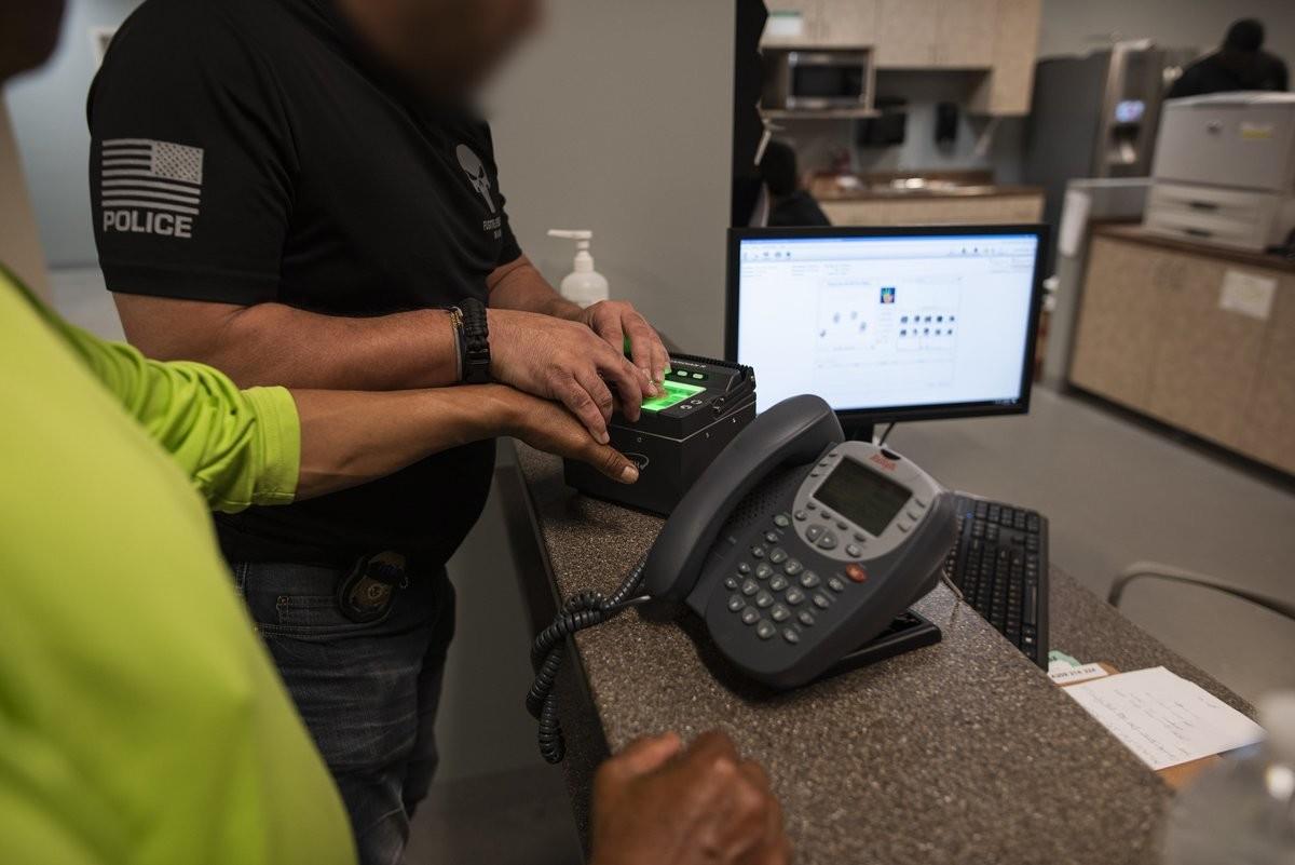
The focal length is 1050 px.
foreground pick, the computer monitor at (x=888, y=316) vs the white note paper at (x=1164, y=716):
white note paper
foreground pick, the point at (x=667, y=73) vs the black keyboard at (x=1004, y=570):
black keyboard at (x=1004, y=570)
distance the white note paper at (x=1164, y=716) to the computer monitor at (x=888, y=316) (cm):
62.5
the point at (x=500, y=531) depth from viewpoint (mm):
1646
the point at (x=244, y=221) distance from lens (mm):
873
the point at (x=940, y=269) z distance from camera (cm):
140.9
